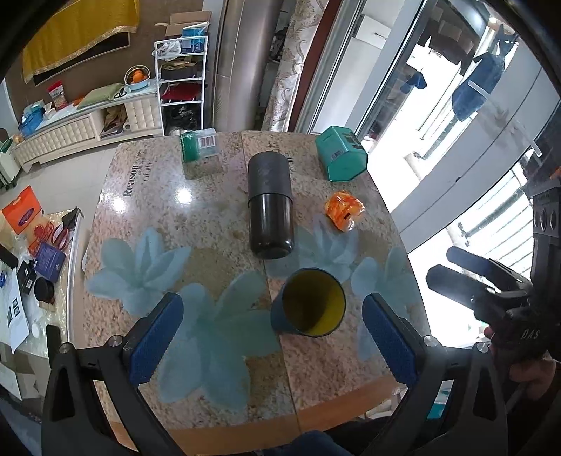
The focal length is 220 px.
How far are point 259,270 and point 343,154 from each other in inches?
10.92

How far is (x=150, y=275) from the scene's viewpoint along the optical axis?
0.296 m

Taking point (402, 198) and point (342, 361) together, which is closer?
point (342, 361)

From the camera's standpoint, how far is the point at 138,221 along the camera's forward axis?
332 millimetres

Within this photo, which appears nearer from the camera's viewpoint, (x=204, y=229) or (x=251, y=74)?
(x=204, y=229)

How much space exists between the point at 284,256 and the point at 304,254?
52 mm

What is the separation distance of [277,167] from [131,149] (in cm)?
37.0

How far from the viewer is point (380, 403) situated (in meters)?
0.260

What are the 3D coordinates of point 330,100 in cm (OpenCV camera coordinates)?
(39.9, -98.2, 134.1)

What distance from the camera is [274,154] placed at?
36.2 centimetres

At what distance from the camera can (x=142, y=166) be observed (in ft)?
1.283

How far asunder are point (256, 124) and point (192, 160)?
1.354 m

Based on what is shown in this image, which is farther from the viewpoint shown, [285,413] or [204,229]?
[204,229]

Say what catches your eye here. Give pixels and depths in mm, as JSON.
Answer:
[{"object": "orange packet", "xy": [344, 209], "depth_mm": 368}, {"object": "green bottle", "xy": [197, 146], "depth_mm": 379}, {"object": "black flask", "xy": [269, 203], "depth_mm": 322}, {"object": "teal tin", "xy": [340, 158], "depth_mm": 408}, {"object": "speckled table", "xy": [217, 224], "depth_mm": 365}, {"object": "cup", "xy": [309, 303], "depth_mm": 297}]

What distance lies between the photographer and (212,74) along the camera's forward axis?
113.5 cm

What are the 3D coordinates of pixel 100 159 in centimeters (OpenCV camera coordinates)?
(-144.0, -60.6, 124.9)

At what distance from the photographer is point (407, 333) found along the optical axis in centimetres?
7.0

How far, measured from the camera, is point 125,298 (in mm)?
267
